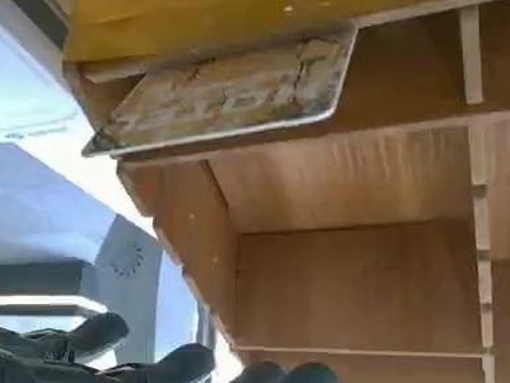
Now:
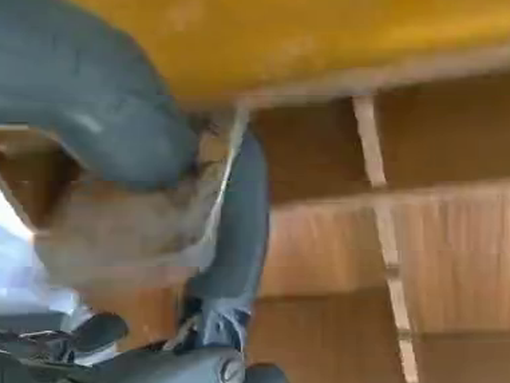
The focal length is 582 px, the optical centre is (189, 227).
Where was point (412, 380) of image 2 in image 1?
[487, 301]
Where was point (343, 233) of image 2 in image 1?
[413, 161]
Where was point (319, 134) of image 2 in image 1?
[411, 55]
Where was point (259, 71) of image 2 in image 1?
out of view
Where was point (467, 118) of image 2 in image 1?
out of view
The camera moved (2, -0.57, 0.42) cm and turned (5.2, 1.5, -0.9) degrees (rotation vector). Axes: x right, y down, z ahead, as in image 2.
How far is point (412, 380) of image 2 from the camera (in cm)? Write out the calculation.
In image 1: (487, 301)
Lens distortion: small
Without the rotation = (487, 301) rotated by (-5.2, -1.5, 0.9) degrees = (471, 359)
Disparity in x = 471 - 412 = 59 px
Pixels from centre = 471 - 189 = 282 px
Depth = (focal length × move right - pixels from centre × move ahead) / disparity = (582 × 2 - 282 × 0.42) / 59 = (1164 - 118.44) / 59 = 1045.56 / 59 = 17.7 cm
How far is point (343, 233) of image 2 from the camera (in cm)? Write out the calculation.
In image 1: (413, 161)
Lens distortion: small
Without the rotation = (413, 161) rotated by (-5.2, -1.5, 0.9) degrees = (395, 218)
Disparity in x = 395 - 343 = 52 px
Pixels from centre = 395 - 189 = 206 px
Depth = (focal length × move right - pixels from centre × move ahead) / disparity = (582 × 2 - 206 × 0.42) / 52 = (1164 - 86.52) / 52 = 1077.48 / 52 = 20.7 cm
